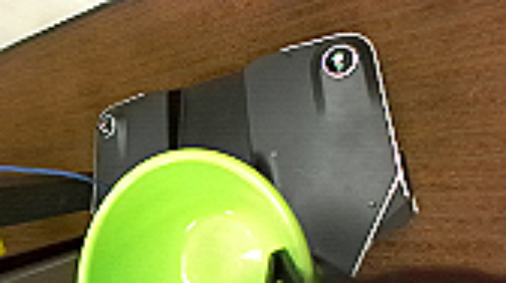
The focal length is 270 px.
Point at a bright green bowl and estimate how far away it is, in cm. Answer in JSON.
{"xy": [194, 221], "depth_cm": 17.7}
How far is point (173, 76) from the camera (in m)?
0.875
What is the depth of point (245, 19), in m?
0.799
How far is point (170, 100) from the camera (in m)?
0.610
